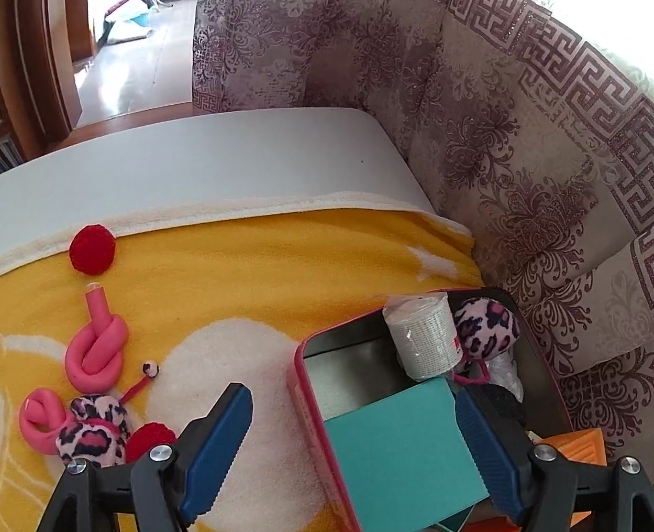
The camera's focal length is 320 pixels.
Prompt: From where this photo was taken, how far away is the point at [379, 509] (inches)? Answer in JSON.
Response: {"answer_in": 5.1}

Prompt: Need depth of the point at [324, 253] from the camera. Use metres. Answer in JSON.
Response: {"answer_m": 0.269}

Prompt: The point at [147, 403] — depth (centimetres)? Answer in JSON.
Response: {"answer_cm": 18.3}

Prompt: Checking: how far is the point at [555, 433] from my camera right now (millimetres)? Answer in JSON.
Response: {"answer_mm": 183}

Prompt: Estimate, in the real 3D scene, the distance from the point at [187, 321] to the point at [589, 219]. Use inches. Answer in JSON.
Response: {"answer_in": 12.0}

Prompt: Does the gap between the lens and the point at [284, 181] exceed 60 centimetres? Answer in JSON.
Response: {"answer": false}

